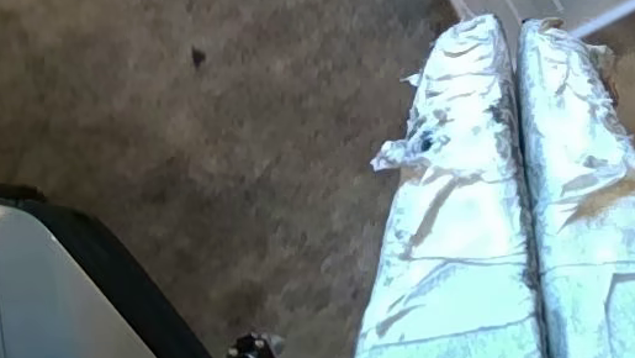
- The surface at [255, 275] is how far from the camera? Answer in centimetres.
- 67.1 centimeters
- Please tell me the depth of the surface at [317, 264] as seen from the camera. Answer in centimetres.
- 66.5 centimeters
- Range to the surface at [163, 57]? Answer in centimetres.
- 69.2 centimeters
